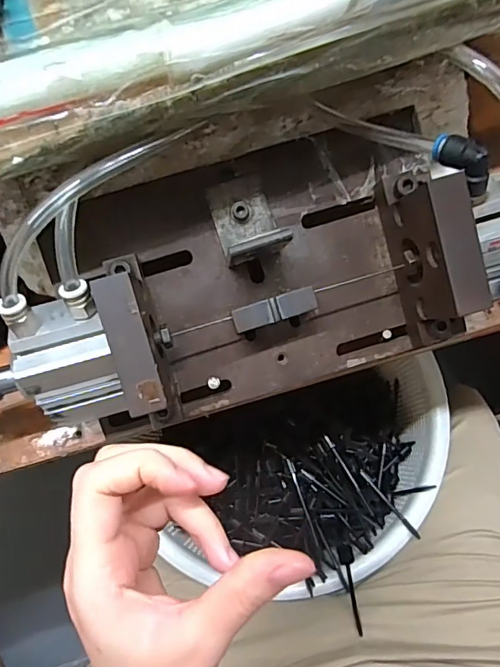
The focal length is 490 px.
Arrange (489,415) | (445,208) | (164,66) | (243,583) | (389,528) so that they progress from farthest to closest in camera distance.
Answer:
(489,415) > (389,528) > (445,208) > (164,66) > (243,583)

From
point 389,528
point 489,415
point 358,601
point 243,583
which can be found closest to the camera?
point 243,583

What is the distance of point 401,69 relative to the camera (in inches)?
13.44

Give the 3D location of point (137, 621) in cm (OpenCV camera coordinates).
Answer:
(-4.2, 10.9, 17.1)

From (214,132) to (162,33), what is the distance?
4.20 inches

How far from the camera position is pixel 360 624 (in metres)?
0.412

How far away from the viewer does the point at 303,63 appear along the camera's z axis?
0.799 feet

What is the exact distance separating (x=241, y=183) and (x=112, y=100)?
9.9cm

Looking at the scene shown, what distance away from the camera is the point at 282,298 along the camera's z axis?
28.9cm

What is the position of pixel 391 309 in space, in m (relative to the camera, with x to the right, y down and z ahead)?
(0.093, -0.012, 0.324)

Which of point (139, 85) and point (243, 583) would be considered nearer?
point (243, 583)

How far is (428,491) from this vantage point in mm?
488

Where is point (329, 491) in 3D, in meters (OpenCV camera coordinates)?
(0.080, 0.162, 0.472)

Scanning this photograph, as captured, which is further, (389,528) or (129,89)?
(389,528)

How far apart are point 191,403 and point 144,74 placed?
0.182 meters

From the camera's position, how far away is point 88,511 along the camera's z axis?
0.176 m

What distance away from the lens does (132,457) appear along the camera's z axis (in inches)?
7.31

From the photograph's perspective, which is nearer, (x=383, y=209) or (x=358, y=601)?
(x=383, y=209)

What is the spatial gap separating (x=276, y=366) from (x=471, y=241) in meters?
0.133

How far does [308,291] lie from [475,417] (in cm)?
37.3

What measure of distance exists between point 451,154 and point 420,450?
358 mm

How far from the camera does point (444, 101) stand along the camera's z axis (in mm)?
345

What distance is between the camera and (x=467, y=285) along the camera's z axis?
10.06 inches
